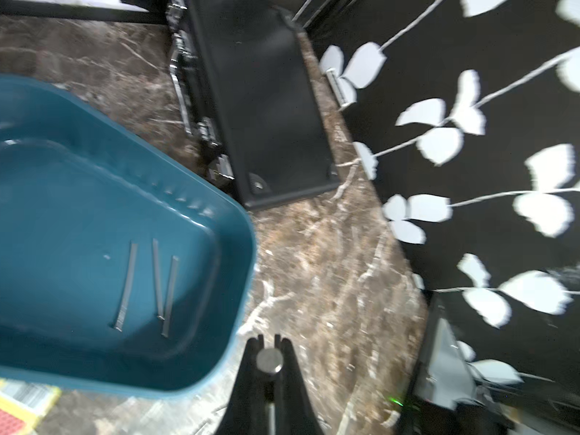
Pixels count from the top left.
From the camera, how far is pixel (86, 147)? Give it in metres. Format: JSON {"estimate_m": 0.211}
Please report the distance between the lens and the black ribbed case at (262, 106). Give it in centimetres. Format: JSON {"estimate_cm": 31.4}
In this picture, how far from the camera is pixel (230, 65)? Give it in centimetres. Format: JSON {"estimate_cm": 29.1}
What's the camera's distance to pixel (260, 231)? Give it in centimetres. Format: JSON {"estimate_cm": 34.7}
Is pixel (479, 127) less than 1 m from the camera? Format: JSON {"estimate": true}
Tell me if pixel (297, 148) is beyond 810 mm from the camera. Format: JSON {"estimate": false}
